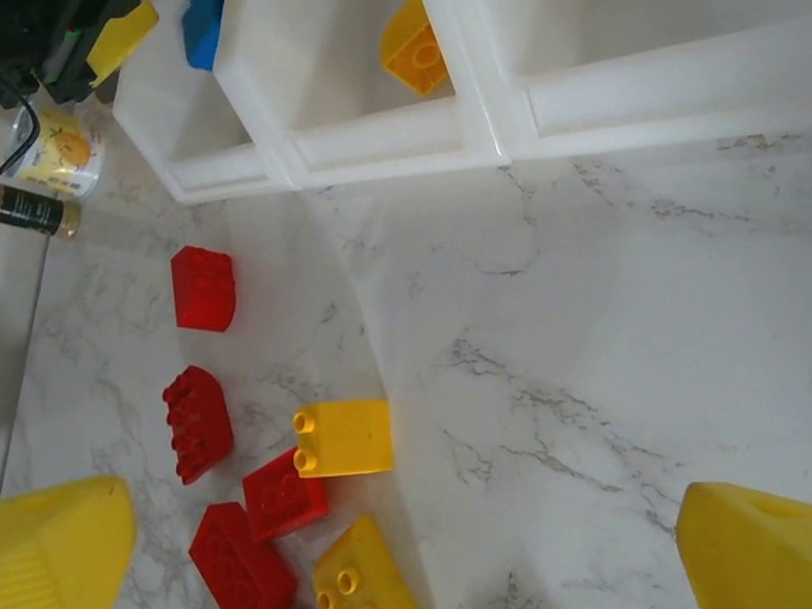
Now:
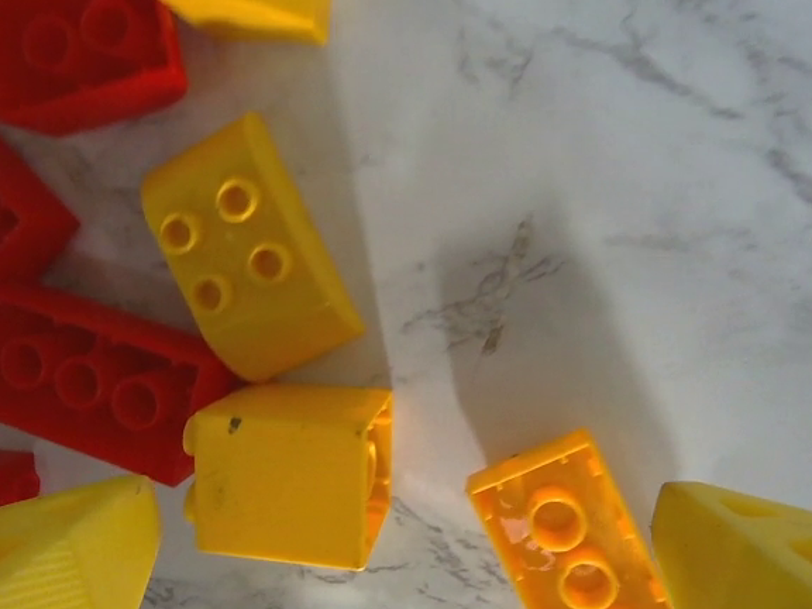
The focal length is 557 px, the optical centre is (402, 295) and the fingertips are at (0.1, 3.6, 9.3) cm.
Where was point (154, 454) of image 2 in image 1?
out of view
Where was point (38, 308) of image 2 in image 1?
out of view
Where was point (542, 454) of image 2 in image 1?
out of view
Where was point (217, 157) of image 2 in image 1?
[340, 554]
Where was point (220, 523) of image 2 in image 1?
out of view
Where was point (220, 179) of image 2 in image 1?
[339, 570]
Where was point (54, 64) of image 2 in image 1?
[272, 508]
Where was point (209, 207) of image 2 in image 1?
[335, 586]
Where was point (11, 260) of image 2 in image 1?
out of view
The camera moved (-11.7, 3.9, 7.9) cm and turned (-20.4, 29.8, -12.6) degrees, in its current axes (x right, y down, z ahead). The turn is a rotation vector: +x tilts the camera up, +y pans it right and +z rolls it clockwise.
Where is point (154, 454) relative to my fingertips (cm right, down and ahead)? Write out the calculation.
In image 1: out of view, so can't triangulate
Depth by eye ~ 13.1 cm
Right of the camera = (x - centre x) * depth / focal length = (154 - 402) * 13.1 / 557 = -5.8 cm
Down from the camera = (y - centre y) * depth / focal length = (454 - 295) * 13.1 / 557 = 3.7 cm
From the fingertips = (right, down, depth) - fingertips = (-5.8, 3.7, 13.1) - (0.1, 3.6, 9.3) = (-5.9, 0.1, 3.8) cm
Between the fingers? no
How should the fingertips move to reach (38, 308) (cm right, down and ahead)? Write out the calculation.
In image 1: out of view, so can't triangulate
Depth by eye ~ 13.2 cm
Right of the camera = (x - centre x) * depth / focal length = (38 - 402) * 13.2 / 557 = -8.6 cm
Down from the camera = (y - centre y) * depth / focal length = (308 - 295) * 13.2 / 557 = 0.3 cm
From the fingertips = (right, down, depth) - fingertips = (-8.6, 0.3, 13.2) - (0.1, 3.6, 9.3) = (-8.7, -3.3, 3.9) cm
Between the fingers? no
